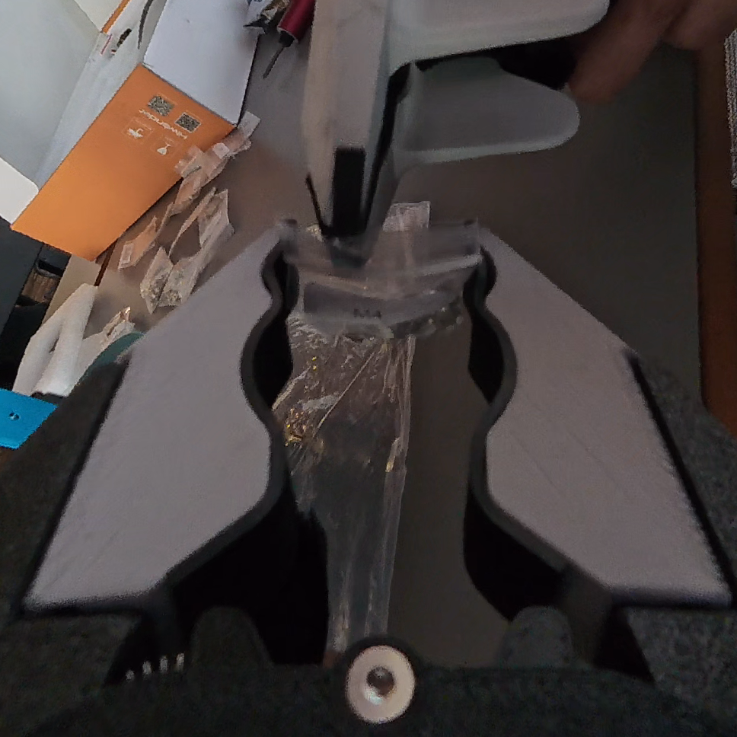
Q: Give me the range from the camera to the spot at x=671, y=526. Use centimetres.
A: Roughly 7.1 centimetres from the viewpoint.
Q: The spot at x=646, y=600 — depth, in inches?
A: Roughly 2.6 inches.
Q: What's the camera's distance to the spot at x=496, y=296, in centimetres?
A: 10.6 centimetres or so.
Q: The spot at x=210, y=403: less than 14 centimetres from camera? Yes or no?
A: Yes
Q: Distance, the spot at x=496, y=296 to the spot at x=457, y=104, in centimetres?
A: Around 6.9 centimetres.
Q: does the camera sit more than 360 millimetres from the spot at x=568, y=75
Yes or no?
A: No
